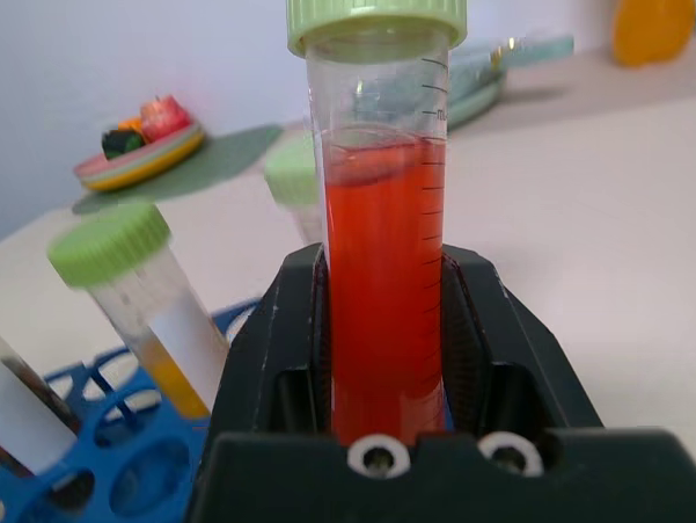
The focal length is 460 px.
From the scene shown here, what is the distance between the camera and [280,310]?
76 millimetres

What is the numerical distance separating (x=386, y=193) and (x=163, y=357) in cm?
9.7

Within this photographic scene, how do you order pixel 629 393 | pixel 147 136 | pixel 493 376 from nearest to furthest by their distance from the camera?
pixel 493 376, pixel 629 393, pixel 147 136

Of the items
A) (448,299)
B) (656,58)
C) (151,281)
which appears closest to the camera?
(448,299)

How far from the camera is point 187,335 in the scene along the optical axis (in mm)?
141

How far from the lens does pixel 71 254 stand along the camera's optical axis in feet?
0.407

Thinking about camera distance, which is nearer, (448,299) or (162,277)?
(448,299)

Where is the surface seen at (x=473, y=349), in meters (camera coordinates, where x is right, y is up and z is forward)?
(0.019, -0.014, 0.071)

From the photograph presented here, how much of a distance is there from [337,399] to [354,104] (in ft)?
0.191

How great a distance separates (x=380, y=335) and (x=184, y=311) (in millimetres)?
76

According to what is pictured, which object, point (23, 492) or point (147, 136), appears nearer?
point (23, 492)

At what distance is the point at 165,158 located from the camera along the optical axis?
644 mm

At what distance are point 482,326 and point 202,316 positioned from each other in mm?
101

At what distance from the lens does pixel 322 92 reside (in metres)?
0.080

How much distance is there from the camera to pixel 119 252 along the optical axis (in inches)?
4.85

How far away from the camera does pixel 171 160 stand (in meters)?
0.656

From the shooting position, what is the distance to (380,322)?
0.087 m

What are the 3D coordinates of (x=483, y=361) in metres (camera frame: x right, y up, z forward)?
(0.020, -0.015, 0.067)

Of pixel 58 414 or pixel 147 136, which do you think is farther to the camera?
pixel 147 136

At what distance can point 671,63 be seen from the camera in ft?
1.352

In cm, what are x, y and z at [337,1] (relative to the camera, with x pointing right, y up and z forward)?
(-0.2, 3.9, 6.8)

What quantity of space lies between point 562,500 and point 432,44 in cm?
6.8
